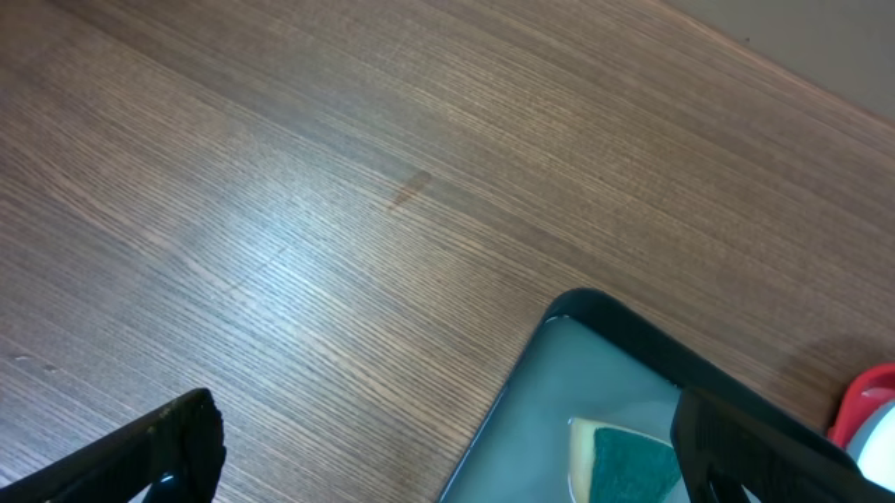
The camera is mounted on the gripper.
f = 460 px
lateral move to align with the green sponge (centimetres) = 9 right
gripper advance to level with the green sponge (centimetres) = 8
